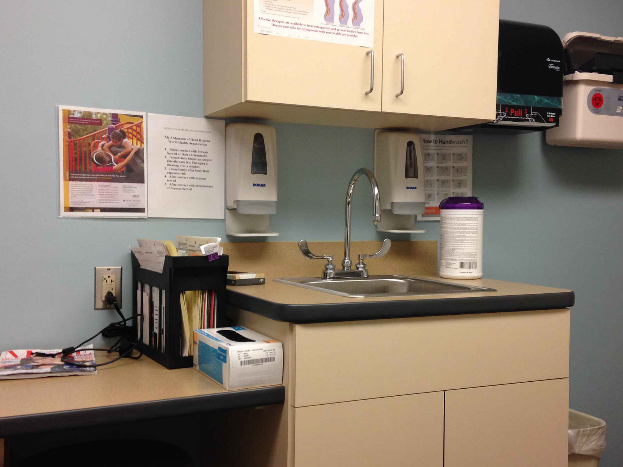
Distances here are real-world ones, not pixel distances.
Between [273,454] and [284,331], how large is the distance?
0.30 m

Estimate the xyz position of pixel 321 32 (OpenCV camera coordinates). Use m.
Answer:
(0.03, -0.53, 1.66)

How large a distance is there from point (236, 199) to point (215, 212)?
10 cm

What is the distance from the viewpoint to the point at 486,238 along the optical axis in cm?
236

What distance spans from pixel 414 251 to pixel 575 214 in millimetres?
798

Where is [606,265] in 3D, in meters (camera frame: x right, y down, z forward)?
(1.23, 0.14, 2.60)

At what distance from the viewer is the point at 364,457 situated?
56.3 inches

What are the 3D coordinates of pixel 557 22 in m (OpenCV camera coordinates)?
(0.97, -0.83, 2.46)

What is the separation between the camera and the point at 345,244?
6.66 ft

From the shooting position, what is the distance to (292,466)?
4.48ft

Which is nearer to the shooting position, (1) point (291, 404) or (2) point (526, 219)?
(1) point (291, 404)

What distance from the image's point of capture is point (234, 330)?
1.52 m

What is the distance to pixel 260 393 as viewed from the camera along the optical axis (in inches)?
53.4

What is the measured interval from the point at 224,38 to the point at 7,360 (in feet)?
3.28

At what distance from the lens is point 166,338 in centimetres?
153

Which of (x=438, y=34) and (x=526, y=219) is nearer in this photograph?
(x=438, y=34)

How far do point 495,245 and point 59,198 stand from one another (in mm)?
1541

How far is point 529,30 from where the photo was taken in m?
2.14

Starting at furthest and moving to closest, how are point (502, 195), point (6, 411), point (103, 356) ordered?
point (502, 195), point (103, 356), point (6, 411)

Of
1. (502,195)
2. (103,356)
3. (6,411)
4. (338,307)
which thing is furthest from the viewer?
(502,195)

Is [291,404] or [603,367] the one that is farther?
[603,367]

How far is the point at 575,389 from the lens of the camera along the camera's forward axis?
8.27 ft

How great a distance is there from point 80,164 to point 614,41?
76.5 inches
